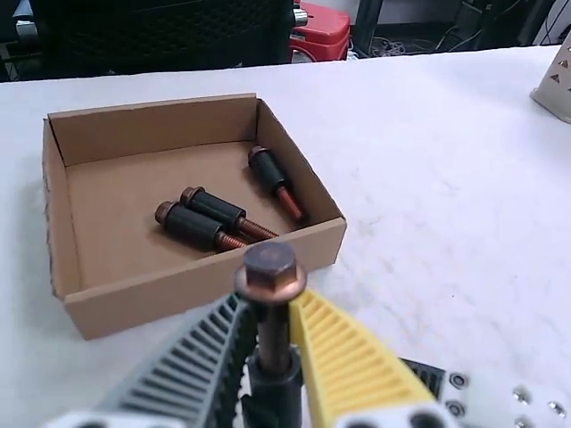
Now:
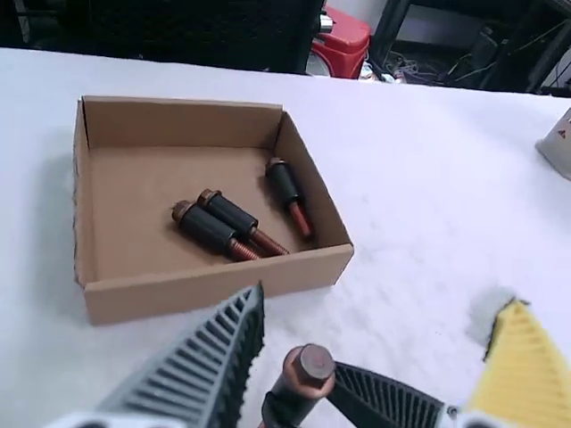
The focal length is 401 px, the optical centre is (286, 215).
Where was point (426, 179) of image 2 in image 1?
[419, 145]
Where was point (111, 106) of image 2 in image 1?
[81, 120]
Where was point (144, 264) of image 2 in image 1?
[133, 271]
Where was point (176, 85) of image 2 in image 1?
[149, 93]
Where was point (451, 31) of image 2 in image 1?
[432, 7]
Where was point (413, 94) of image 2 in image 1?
[394, 64]
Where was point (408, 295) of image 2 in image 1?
[413, 263]
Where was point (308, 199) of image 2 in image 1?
[295, 182]
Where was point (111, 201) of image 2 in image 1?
[93, 213]
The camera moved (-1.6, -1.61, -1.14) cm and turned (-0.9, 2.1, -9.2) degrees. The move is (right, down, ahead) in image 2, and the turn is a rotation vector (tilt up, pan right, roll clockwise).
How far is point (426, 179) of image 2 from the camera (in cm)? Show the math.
Same point in image 1: (419, 145)
Lens distortion: small
With the camera's turn undone = (419, 145) rotated by (0.9, -2.1, 9.2) degrees = (413, 160)
Shift in y = 160 - 179 = -19 px
Pixels from centre = 160 - 215 = -55 px
Depth = (focal length * move down - pixels from centre * move ahead) / shift = (401 * (-1.61) - (-55) * (-1.14)) / (-19) = (-645.61 - 62.7) / (-19) = -708.31 / (-19) = 37.3 cm
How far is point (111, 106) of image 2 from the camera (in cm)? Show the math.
Same point in image 1: (81, 120)
Lens distortion: small
With the camera's turn undone = (81, 120) rotated by (0.9, -2.1, 9.2) degrees = (80, 78)
Shift in x = 80 - 111 = -31 px
Pixels from centre = 80 - 286 = -206 px
Depth = (focal length * move right - pixels from centre * move ahead) / shift = (401 * (-1.6) - (-206) * (-1.14)) / (-31) = (-641.6 - 234.84) / (-31) = -876.44 / (-31) = 28.3 cm
